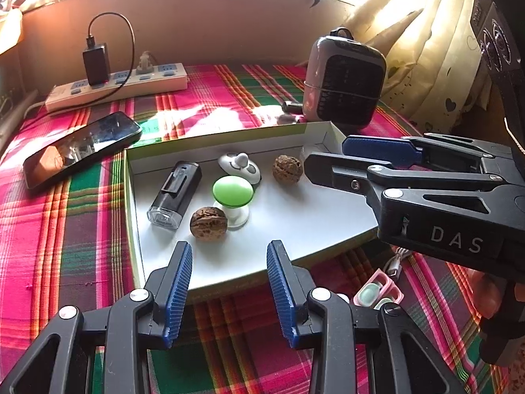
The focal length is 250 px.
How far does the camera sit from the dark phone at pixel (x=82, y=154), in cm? That's 24.8 cm.
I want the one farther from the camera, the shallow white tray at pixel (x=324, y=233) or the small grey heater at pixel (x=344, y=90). The small grey heater is further.
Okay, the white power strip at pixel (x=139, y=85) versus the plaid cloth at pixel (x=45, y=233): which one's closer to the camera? It looks like the plaid cloth is nearer.
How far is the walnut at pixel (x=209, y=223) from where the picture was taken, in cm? The walnut at pixel (x=209, y=223) sits about 18.5 cm away.
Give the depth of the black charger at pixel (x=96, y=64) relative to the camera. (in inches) That's 12.8 in.
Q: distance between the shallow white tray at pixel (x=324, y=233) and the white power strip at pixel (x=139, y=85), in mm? Approximately 344 mm.
